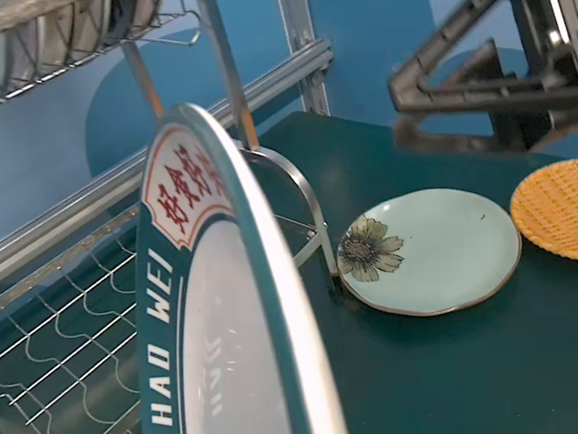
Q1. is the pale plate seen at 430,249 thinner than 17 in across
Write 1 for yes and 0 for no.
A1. 1

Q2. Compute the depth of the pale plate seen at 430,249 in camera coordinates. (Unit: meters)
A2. 0.562 m.

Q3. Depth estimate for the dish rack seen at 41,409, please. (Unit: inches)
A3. 18.9 in.

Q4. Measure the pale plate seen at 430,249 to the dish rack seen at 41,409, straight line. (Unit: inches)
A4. 16.5 in.

